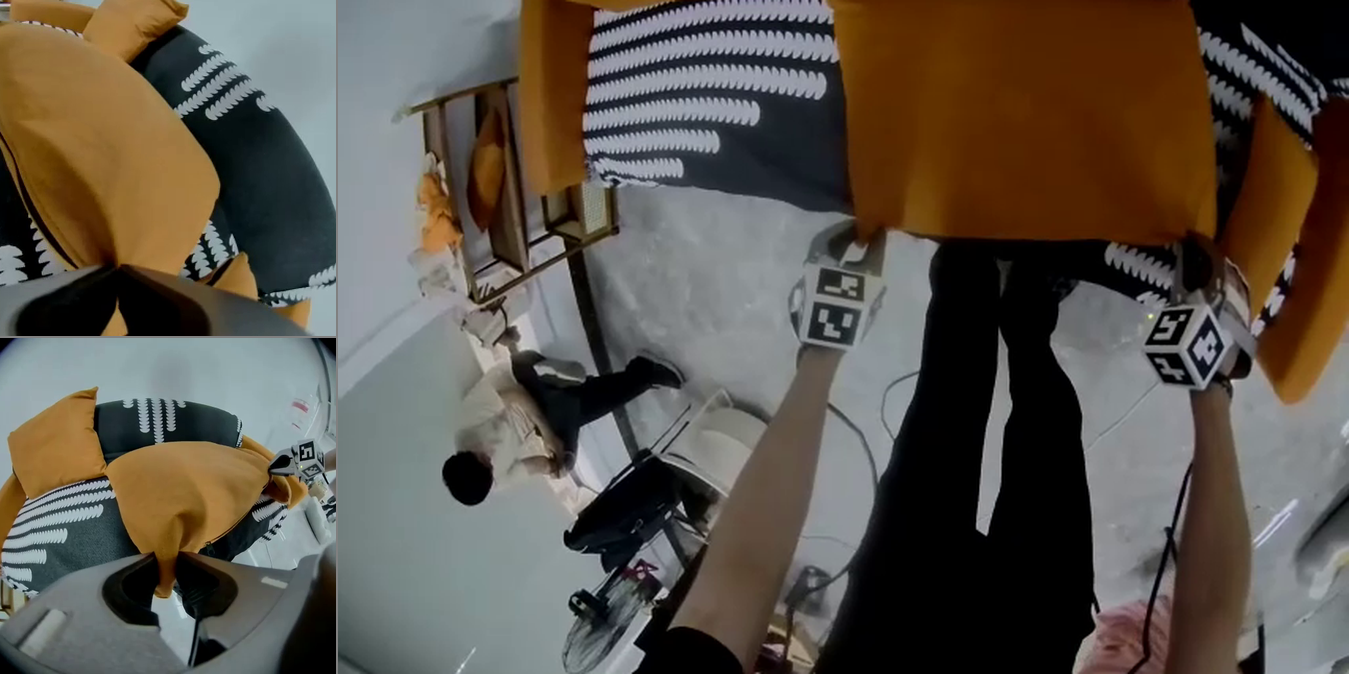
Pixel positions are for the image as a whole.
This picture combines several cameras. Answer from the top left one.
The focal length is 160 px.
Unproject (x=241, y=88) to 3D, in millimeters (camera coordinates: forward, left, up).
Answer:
(435, -213, 218)

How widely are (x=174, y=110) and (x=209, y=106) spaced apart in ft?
0.356

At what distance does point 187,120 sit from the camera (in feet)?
1.628

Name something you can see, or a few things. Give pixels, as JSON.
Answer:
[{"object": "cushion", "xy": [88, 151]}]

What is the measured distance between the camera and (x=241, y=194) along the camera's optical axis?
1.342ft

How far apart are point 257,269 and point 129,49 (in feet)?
2.520

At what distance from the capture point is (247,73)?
472mm

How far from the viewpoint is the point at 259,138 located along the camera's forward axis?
0.406m

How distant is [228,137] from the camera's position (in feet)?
1.440

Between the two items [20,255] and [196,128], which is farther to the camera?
[196,128]

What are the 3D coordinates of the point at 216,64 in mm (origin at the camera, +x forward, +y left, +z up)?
(471, -165, 320)

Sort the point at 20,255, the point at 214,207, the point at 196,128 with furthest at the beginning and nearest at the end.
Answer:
the point at 196,128 → the point at 214,207 → the point at 20,255

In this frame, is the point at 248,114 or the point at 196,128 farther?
the point at 196,128

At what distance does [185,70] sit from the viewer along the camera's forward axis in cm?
51.6

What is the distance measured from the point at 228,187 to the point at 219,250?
0.162m

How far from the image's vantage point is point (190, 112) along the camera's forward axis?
19.46 inches

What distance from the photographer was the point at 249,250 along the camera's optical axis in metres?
0.378

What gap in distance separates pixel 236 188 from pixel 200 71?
14.48 inches
